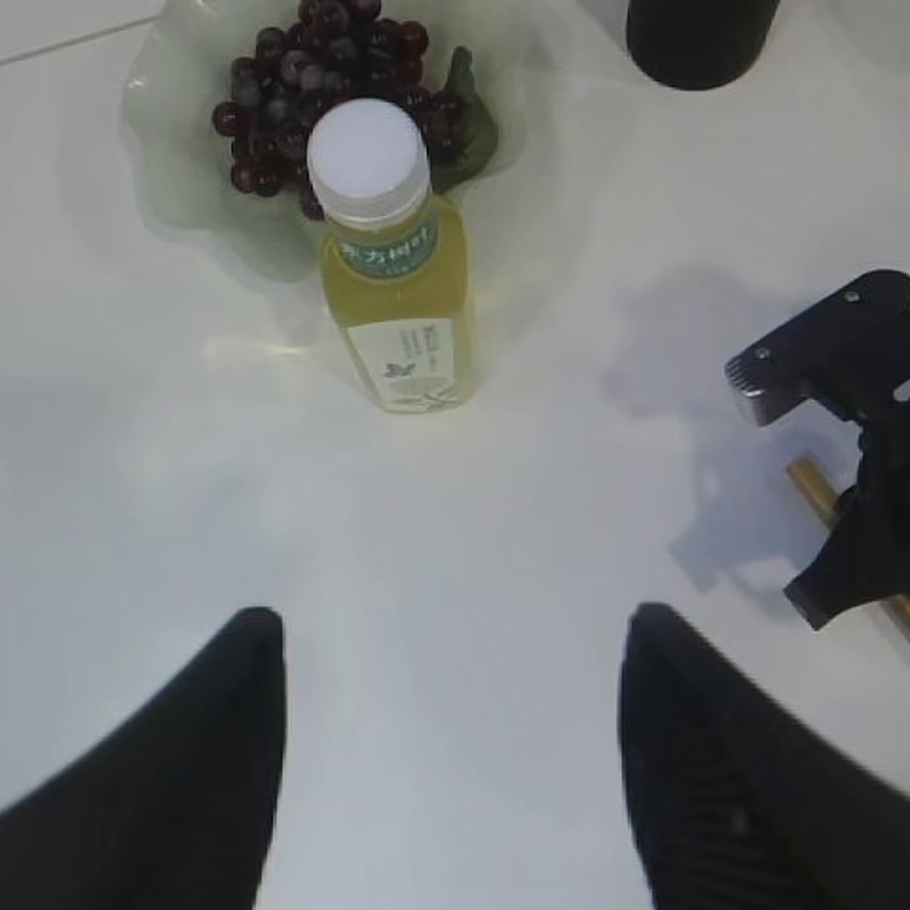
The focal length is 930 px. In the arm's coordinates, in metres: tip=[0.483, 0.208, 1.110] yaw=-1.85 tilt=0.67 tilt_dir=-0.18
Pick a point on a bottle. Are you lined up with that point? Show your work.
Bottle: at (397, 260)
Spot straight below the gripper: (495, 697)
Error right in the image ≈ -0.032 m
Error up in the image ≈ 0.154 m
Image right, in the arm's axes = (cos(yaw), sin(yaw)) = (cos(-1.85), sin(-1.85)) = (-0.276, -0.961)
Image up, in the arm's axes = (-sin(yaw), cos(yaw)) = (0.961, -0.276)
Move = error right × image right + error up × image up = -0.032 × (-0.276, -0.961) + 0.154 × (0.961, -0.276) = (0.157, -0.012) m
Target = tip + move = (0.483, 0.208) + (0.157, -0.012) = (0.640, 0.196) m
Distance to move = √(0.157² + (-0.012)²) = 0.157 m
Lined up (within 0.02 m)? 0.157 ≥ 0.02, so no
